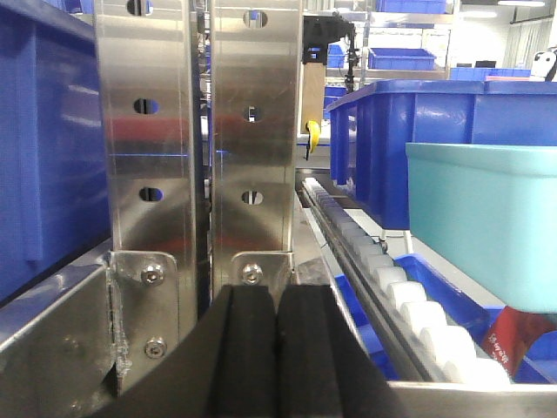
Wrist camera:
the bin at (483, 222) observed depth	30 centimetres
farther from lens, the surface at (502, 175) or the surface at (50, 24)	the surface at (502, 175)
how much farther the surface at (72, 73) is than the surface at (123, 114)	5 centimetres
the surface at (131, 58) distance to camera	23 centimetres
Euclidean distance the bin at (483, 222) to the surface at (110, 23)	26 centimetres
3D distance between the surface at (123, 114) and the surface at (131, 58)	3 centimetres
sensor-to-surface at (110, 23) distance	22 centimetres
